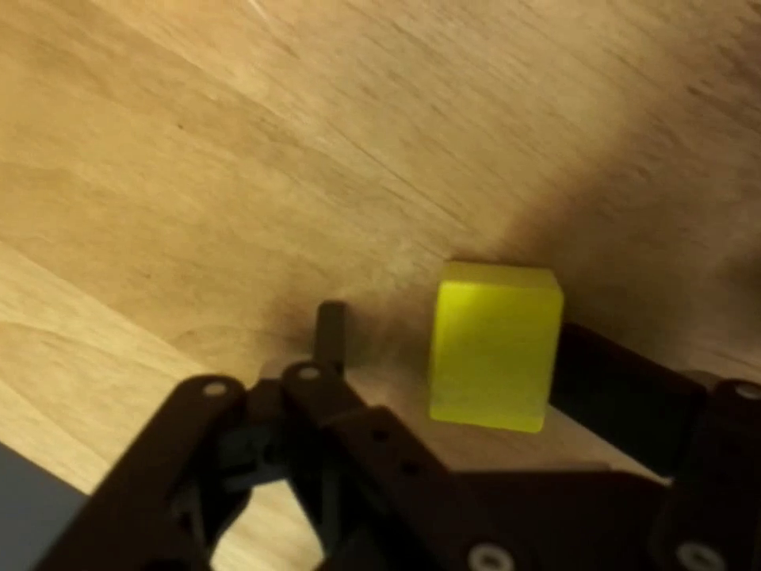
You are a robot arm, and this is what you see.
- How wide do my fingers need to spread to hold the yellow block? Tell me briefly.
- Somewhere near 1.1 inches.
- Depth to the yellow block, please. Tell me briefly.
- Somewhere near 5.4 inches.
